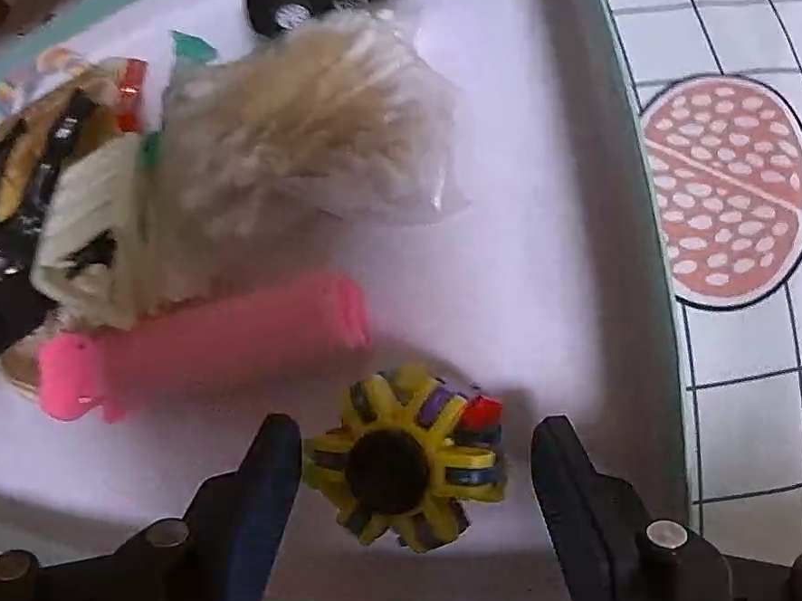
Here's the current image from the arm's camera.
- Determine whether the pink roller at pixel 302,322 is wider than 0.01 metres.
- yep
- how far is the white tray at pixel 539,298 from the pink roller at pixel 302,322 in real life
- around 0.059 metres
